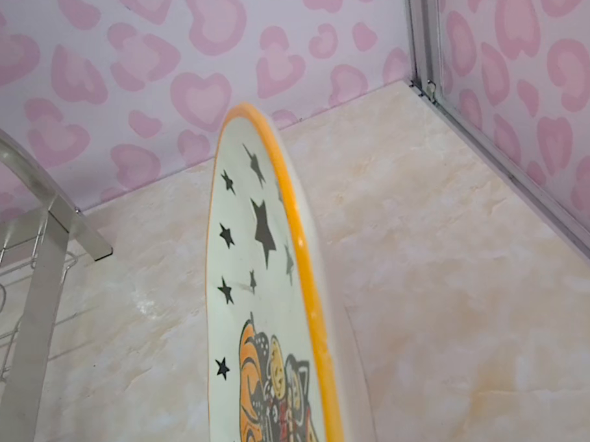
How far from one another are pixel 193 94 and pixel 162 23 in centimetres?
7.9

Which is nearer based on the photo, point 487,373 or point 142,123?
point 487,373

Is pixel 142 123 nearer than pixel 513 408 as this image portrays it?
No

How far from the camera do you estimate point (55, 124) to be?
577 millimetres

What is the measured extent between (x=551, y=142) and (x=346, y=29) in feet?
0.964

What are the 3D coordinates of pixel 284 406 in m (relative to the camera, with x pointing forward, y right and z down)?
(0.147, -0.003, 0.060)

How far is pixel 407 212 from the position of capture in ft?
1.384

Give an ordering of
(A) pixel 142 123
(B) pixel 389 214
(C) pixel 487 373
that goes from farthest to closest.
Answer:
(A) pixel 142 123 > (B) pixel 389 214 > (C) pixel 487 373

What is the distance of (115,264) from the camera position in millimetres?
507

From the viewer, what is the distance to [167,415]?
1.148ft

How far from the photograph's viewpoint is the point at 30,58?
53.7cm

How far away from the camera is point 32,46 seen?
1.742 feet

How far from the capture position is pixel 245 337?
0.190 meters

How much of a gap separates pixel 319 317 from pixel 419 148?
0.441 meters

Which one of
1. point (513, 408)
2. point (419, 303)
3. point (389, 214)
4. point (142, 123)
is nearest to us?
point (513, 408)

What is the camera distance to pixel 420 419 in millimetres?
282

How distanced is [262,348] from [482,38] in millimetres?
455

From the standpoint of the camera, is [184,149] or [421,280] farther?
[184,149]

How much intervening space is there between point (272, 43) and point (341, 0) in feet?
0.322

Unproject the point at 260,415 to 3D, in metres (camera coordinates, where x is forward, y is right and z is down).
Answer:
(0.172, -0.013, 0.073)

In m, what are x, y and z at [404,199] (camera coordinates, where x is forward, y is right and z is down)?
(0.435, 0.114, -0.019)

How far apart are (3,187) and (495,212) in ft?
1.919

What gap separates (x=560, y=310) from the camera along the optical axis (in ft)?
0.987
